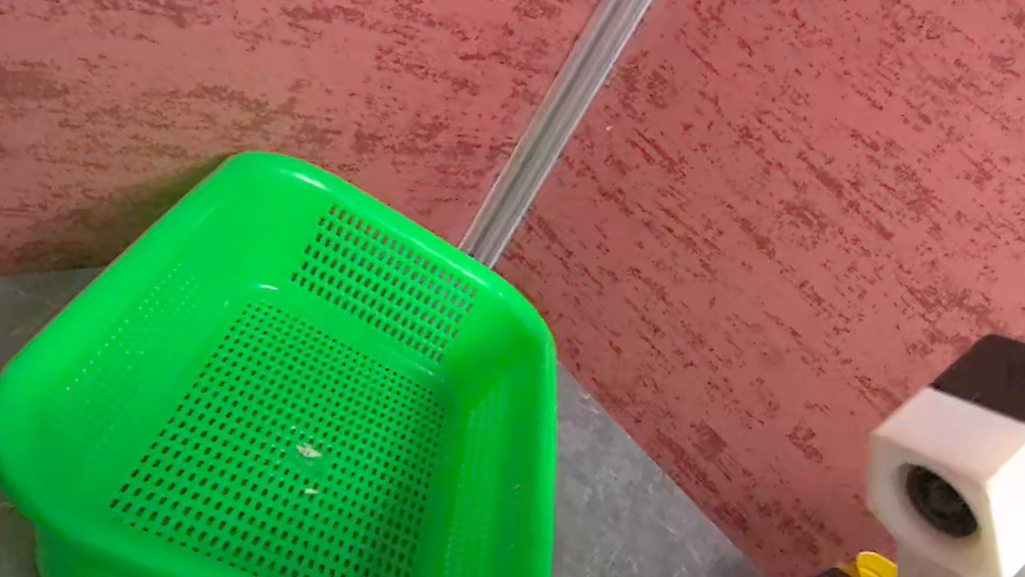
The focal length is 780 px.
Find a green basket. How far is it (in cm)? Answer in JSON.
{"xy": [273, 423], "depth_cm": 51.9}
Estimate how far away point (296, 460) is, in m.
0.508
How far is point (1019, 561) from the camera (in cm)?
16.9
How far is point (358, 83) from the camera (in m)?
0.604
